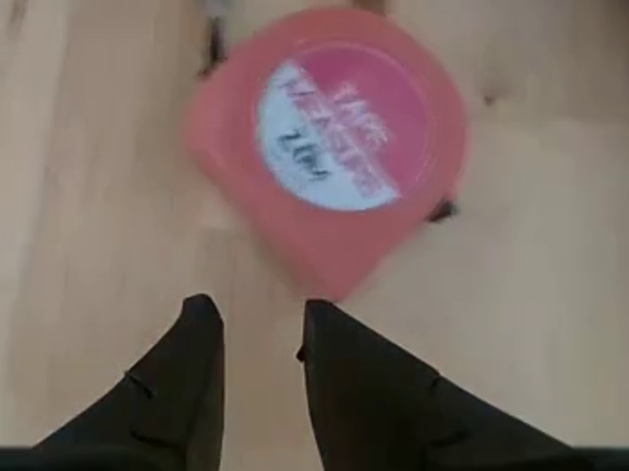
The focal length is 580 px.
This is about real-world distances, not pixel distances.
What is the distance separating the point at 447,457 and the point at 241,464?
0.089 metres

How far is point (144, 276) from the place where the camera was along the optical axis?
14.1 cm

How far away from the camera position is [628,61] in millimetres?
174

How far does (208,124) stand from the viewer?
0.134 meters

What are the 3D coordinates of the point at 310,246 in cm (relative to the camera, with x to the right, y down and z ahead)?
(-0.1, 0.2, 13.2)

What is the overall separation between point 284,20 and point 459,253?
0.240ft

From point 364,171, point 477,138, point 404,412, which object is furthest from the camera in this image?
point 477,138

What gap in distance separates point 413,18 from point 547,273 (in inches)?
3.02

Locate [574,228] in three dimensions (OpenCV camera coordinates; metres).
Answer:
(0.066, -0.002, 0.163)

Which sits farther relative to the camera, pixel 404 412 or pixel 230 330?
pixel 230 330

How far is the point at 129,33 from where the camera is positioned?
0.496 feet

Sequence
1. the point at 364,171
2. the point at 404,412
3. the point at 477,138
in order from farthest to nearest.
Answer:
the point at 477,138, the point at 364,171, the point at 404,412

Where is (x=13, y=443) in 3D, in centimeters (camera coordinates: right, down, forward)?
(-7.2, 5.0, 13.0)

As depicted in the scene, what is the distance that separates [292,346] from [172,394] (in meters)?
0.080

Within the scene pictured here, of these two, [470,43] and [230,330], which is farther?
[470,43]

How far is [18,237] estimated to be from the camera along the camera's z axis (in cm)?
13.7

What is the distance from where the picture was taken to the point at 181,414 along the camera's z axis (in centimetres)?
6.2

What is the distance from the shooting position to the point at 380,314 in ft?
0.493

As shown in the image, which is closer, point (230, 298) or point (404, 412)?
point (404, 412)

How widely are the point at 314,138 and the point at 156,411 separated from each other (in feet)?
0.277

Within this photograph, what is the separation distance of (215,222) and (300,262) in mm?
26

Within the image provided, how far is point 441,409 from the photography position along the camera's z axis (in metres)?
0.068

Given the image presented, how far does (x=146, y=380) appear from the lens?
0.069 meters
